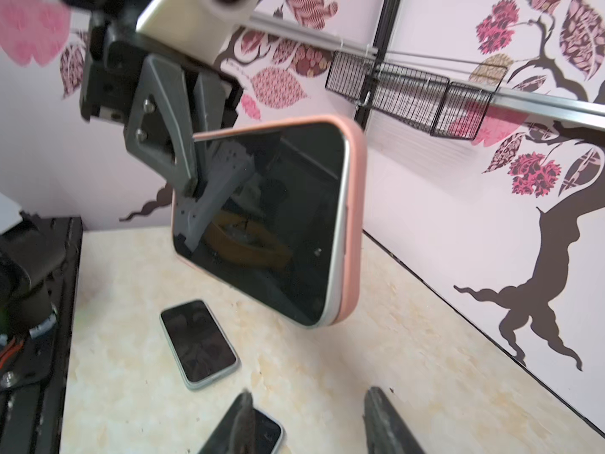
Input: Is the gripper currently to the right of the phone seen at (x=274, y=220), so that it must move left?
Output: Yes.
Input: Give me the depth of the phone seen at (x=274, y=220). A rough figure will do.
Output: 12 cm.
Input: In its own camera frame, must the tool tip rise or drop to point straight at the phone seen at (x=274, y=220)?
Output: Up.
